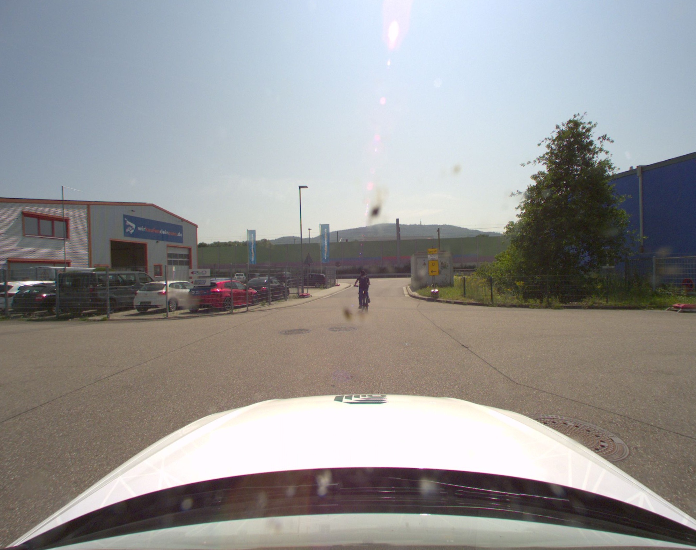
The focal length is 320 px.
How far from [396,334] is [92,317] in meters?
13.6

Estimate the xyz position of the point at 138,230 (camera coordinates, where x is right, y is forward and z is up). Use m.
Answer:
(-20.62, 32.12, 4.32)

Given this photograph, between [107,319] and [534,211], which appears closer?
[107,319]

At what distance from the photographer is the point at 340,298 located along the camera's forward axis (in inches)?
770

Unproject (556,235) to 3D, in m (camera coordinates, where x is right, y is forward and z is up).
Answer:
(11.51, 17.27, 2.16)

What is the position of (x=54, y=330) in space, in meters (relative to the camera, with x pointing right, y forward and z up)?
(-9.39, 10.52, -1.77)

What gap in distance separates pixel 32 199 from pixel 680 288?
39043mm

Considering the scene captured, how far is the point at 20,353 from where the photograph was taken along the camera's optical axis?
278 inches

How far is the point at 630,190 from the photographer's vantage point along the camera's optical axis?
18554 mm

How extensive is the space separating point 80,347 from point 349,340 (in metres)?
6.19

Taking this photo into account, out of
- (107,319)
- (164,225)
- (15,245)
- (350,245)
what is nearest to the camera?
(107,319)

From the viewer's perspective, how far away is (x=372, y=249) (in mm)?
60978

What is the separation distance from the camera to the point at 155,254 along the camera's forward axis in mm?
34218

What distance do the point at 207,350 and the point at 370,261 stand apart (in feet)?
181

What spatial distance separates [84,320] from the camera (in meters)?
13.2

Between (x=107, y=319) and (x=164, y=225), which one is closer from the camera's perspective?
(x=107, y=319)

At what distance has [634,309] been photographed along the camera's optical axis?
11.4 meters

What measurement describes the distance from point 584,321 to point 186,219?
40492 millimetres

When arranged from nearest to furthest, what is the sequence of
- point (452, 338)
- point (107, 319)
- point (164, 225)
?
point (452, 338), point (107, 319), point (164, 225)

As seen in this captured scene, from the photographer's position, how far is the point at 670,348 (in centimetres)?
599

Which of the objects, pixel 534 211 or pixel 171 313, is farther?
pixel 534 211

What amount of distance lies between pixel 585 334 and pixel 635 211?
16310 mm

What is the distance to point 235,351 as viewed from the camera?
636cm
